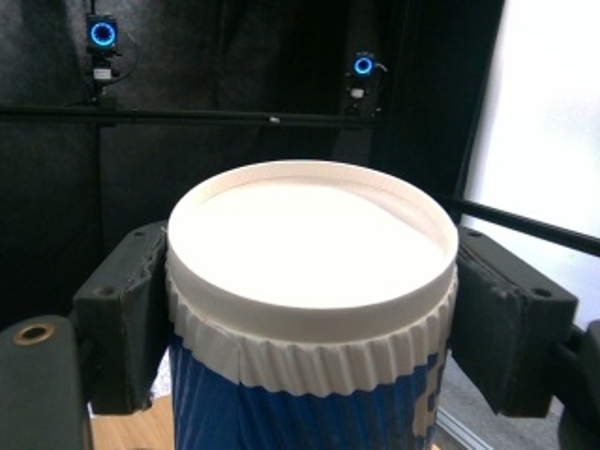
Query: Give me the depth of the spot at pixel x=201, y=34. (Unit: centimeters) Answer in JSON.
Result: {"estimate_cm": 119}
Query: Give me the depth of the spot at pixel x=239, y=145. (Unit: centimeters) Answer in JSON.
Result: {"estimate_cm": 135}
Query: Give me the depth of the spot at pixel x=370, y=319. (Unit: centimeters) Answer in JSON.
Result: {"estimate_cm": 6}
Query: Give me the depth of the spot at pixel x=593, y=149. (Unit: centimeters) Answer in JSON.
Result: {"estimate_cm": 131}
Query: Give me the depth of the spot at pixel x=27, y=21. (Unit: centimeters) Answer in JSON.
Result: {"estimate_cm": 94}
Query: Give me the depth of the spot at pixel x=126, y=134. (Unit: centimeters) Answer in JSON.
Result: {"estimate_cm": 117}
